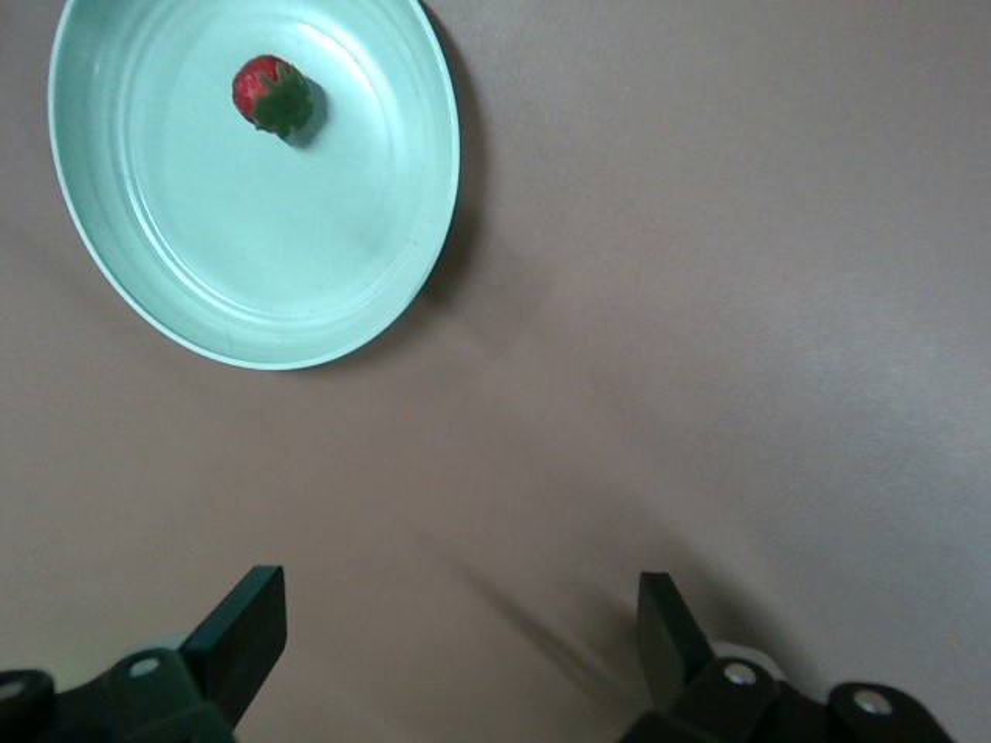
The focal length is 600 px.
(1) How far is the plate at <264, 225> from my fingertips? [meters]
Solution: 0.215
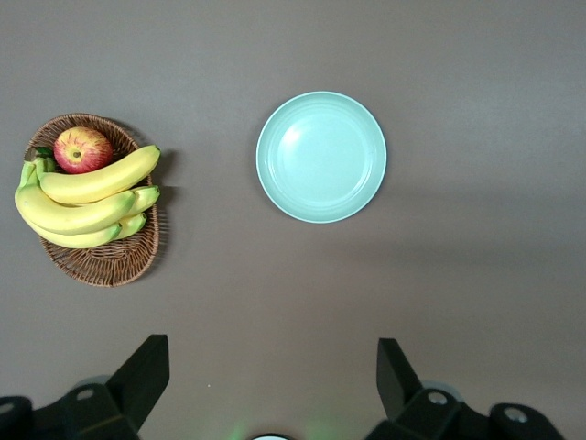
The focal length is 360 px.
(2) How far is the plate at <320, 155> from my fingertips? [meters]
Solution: 0.433
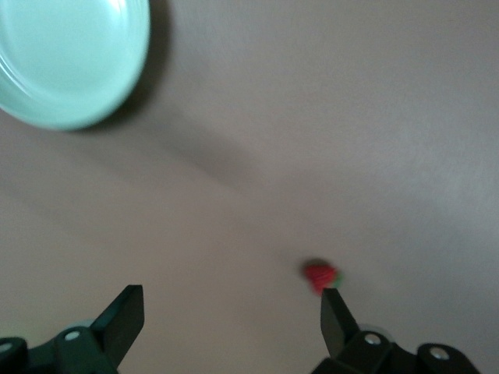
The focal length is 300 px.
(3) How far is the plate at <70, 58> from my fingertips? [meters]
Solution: 0.274
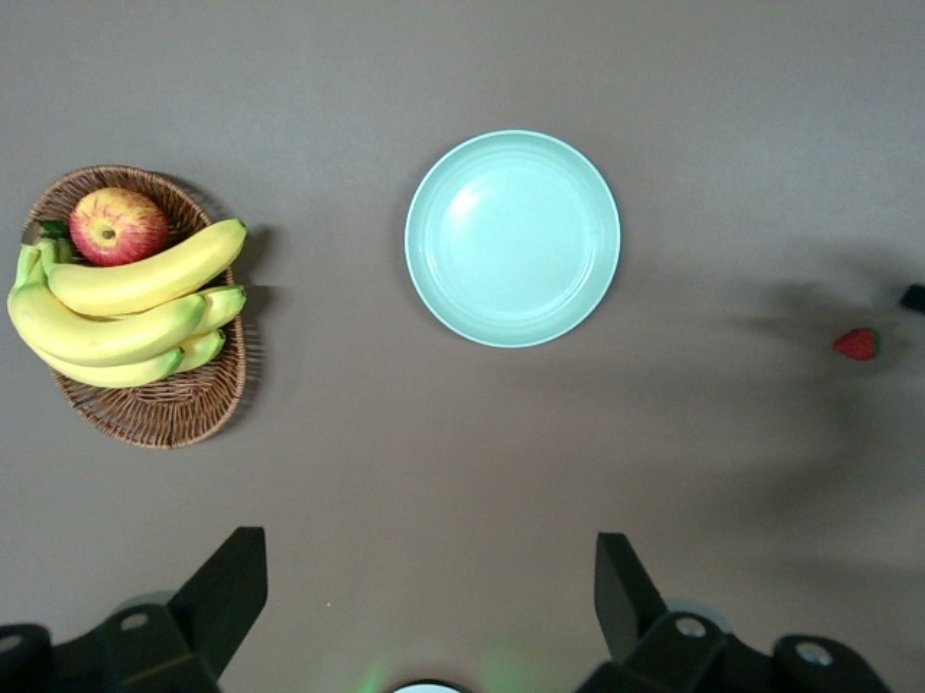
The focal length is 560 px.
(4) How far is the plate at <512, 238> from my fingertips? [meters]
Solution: 0.413
